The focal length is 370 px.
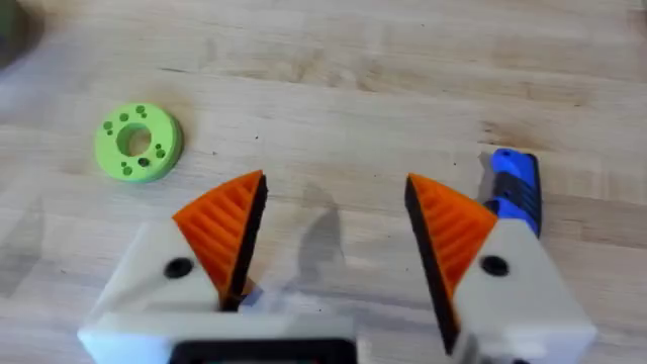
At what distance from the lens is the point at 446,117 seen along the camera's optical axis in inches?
16.83

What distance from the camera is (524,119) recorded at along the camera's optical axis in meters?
0.43

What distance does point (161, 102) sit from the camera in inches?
17.01

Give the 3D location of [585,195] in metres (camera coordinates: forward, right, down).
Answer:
(0.406, 0.283, 0.021)

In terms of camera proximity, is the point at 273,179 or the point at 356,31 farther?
the point at 356,31

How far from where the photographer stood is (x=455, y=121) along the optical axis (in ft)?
1.40

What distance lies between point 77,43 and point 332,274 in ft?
1.35

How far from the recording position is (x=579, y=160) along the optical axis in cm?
41.5

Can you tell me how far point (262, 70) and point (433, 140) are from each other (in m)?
0.22

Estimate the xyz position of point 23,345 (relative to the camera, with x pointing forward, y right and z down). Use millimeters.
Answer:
(369, -302, 168)

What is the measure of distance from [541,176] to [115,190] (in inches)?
18.49

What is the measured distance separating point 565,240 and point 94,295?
1.629 feet

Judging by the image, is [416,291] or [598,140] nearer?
[416,291]

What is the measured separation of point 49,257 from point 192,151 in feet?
0.60

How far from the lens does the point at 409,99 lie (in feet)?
1.42

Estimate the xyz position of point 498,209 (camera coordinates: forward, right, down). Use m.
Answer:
(0.373, 0.172, 0.034)

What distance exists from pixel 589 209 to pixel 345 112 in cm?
28.7

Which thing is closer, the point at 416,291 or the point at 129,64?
the point at 416,291

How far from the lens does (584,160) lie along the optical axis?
415 mm

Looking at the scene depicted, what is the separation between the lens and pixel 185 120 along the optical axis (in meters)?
0.43

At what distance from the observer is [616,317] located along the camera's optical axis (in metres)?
0.38
